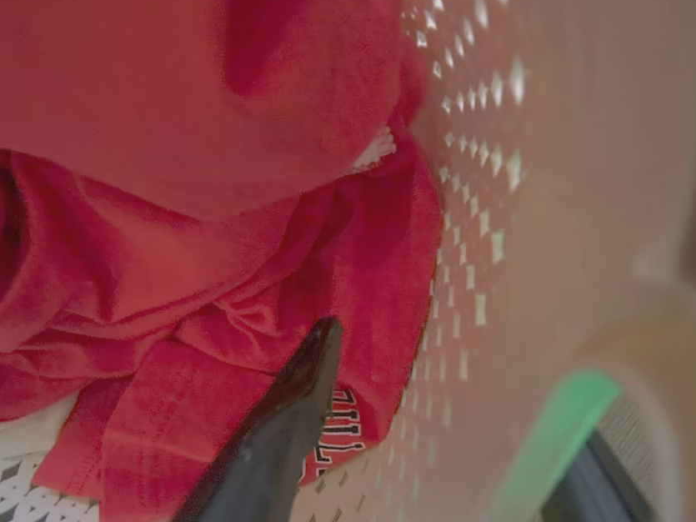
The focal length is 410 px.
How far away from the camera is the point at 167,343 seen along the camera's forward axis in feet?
0.496

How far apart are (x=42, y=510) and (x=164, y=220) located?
118 millimetres

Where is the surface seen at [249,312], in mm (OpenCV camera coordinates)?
(-30, 16, 137)

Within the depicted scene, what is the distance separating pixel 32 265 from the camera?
118 millimetres

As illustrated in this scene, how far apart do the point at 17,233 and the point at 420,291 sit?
4.65 inches

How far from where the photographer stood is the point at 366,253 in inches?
5.68

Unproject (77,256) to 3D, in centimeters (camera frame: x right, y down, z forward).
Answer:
(-7.3, -0.1, 12.4)

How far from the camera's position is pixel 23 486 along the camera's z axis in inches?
6.15

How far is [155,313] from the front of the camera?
138mm

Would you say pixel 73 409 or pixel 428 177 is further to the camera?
pixel 73 409

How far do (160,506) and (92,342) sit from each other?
0.060 metres

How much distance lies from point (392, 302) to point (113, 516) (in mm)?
117

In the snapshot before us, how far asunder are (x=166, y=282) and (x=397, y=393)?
85 millimetres

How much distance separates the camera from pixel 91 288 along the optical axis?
0.128m

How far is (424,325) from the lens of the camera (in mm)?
147

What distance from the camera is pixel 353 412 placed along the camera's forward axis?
0.156 m

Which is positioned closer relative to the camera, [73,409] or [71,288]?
[71,288]

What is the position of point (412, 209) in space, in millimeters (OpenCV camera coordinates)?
(22, -18, 141)

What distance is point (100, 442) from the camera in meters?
0.153

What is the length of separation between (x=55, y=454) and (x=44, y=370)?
0.099 feet
